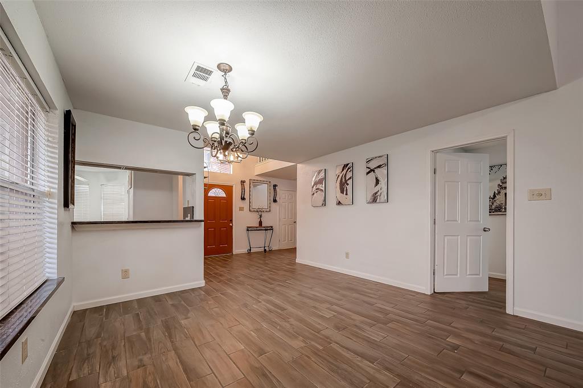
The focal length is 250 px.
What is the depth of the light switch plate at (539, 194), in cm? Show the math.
Endpoints: (527, 194), (551, 194)
True size ≈ 25.0 cm
Size in pixels = 551 - 527 = 24 px
Depth = focal length × true size / size in pixels = 250 × 25.0 / 24 = 260.4 cm
